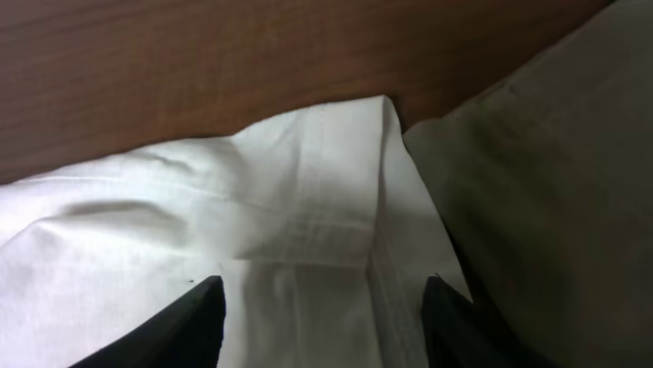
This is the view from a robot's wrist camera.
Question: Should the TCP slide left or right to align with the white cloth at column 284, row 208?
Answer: left

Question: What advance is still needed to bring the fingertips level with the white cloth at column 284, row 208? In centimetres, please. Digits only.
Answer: 3.0

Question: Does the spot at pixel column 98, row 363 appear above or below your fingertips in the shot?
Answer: below

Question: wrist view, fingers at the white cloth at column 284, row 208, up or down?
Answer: up

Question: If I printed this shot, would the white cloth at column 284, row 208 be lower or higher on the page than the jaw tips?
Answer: higher

